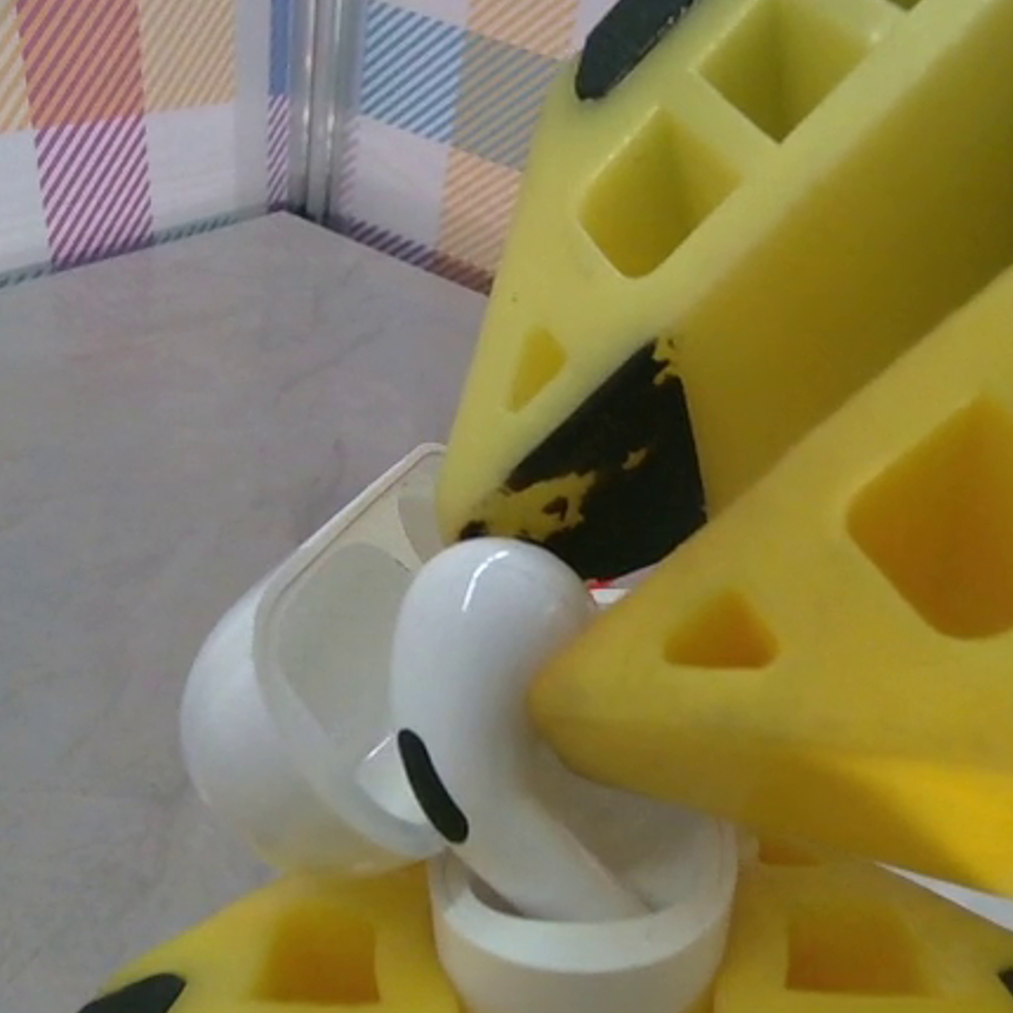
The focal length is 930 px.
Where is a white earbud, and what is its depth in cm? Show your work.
Position in the image: (491, 604)
Opposite edges: (471, 540), (538, 916)
Apparent span = √((538 − 471)² + (916 − 540)²) = 382 px
Actual span ≈ 2.4 cm
Depth = focal length × actual span ÷ apparent span = 930 × 2.4 ÷ 382 = 5.8 cm
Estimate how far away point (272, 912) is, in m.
0.06
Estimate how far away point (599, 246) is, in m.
0.07
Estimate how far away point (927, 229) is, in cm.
6.5
